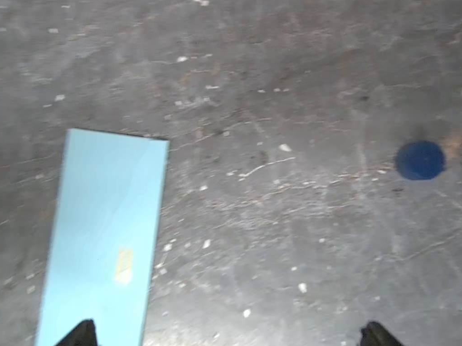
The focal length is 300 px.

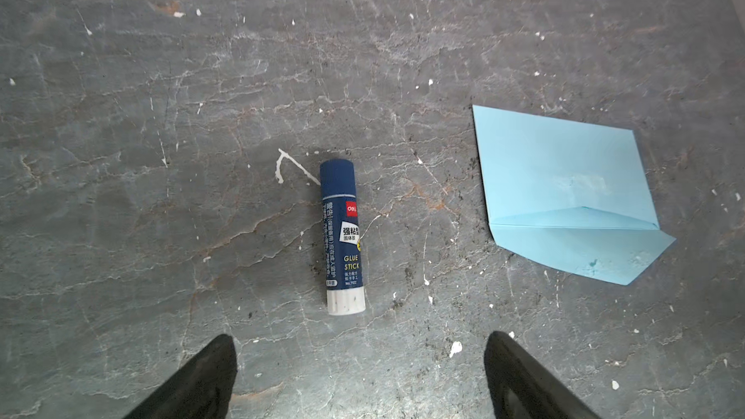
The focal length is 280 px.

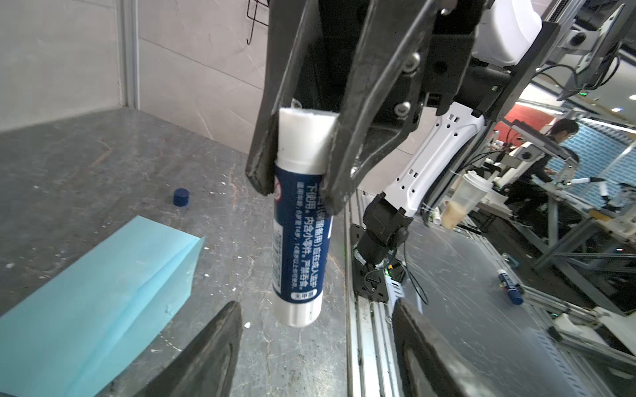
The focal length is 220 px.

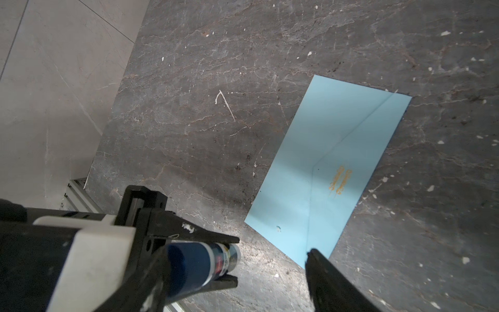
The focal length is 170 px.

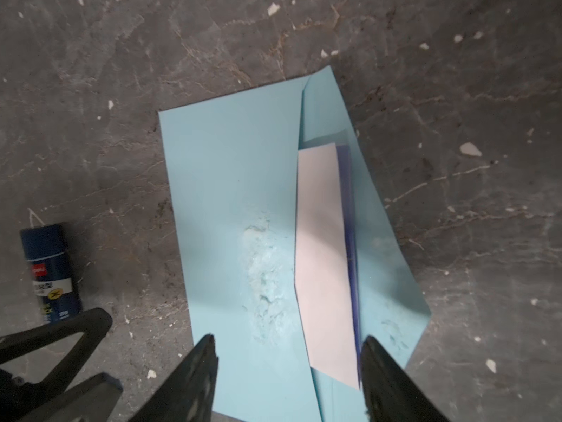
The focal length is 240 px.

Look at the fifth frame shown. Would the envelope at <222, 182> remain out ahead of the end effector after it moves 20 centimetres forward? Nope.
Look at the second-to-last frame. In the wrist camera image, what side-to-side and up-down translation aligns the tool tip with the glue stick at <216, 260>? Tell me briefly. Just 1.5 centimetres left and 2.9 centimetres down.
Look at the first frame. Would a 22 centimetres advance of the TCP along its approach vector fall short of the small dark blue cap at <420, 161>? Nope.
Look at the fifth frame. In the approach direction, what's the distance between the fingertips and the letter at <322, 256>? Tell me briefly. About 5.0 centimetres.
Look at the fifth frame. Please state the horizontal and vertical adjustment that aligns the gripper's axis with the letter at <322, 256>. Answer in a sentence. Jog 2.1 centimetres right and 0.3 centimetres up.
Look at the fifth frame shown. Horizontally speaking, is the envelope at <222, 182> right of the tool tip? Nope.
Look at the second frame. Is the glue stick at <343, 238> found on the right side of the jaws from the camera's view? Nope.
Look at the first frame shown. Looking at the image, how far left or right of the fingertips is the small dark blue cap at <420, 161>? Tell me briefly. 13.1 centimetres right, more or less.
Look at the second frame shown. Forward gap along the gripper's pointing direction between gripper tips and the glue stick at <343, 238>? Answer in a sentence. The glue stick at <343, 238> is 9.2 centimetres ahead.
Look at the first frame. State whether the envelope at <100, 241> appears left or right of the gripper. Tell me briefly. The envelope at <100, 241>? left.
